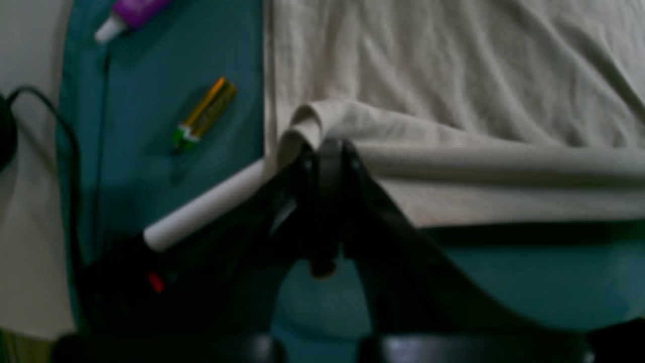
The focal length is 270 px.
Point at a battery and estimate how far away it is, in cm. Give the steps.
Pixel: (204, 114)
Edge pixels: (176, 148), (232, 83)
Apparent size = √((232 - 176)² + (148 - 83)²) = 86 px
Physical size ≈ 5.3 cm
Depth = focal length · physical size / apparent size = 270 · 5.3 / 86 = 16.6 cm
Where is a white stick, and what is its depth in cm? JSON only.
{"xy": [201, 212], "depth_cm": 16.3}
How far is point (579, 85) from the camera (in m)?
0.203
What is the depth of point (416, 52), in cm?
19.2
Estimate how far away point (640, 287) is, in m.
0.204
